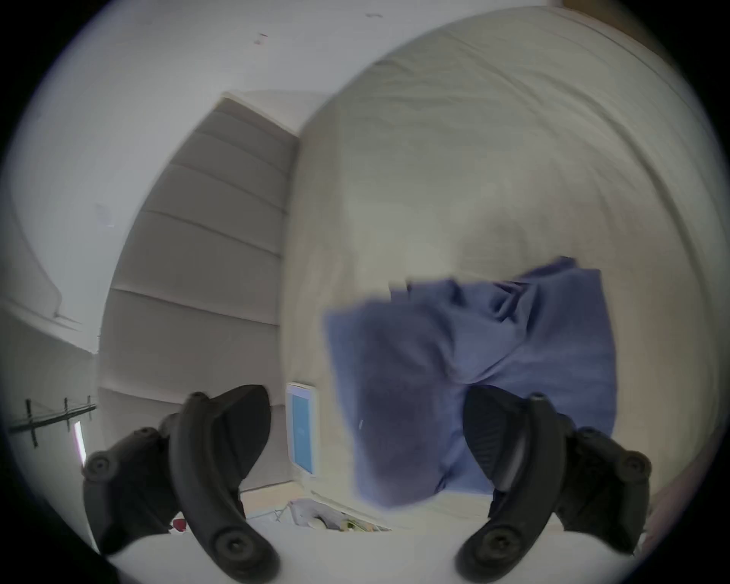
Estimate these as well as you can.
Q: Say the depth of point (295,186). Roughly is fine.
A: 56 centimeters from the camera.
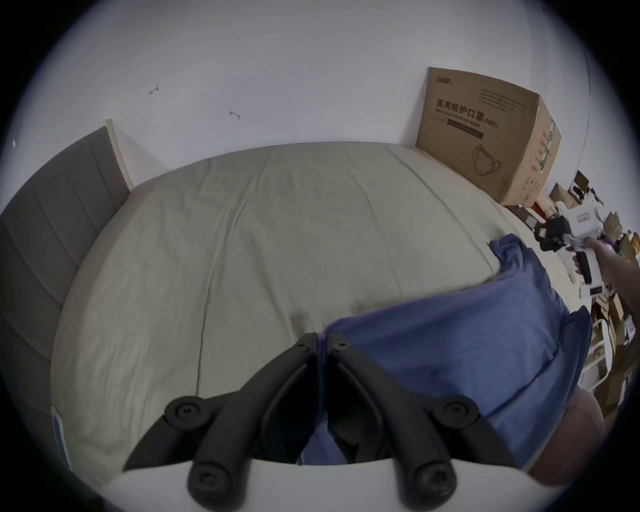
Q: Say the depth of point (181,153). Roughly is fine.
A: 60 centimeters from the camera.
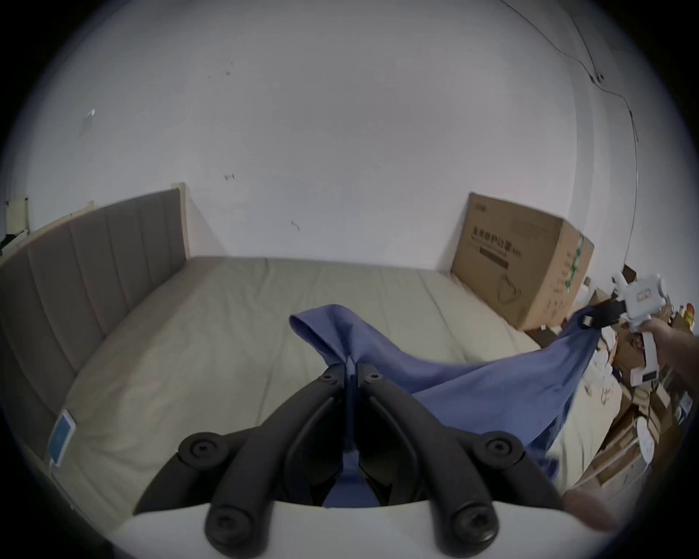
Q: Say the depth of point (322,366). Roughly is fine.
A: 44 centimeters from the camera.
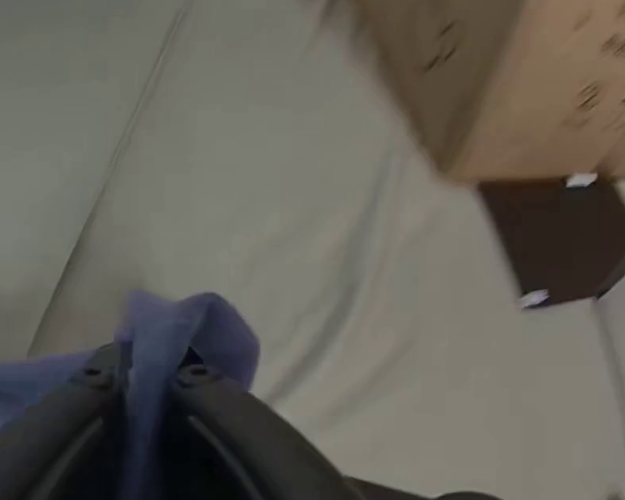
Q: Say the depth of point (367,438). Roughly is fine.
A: 38 centimeters from the camera.
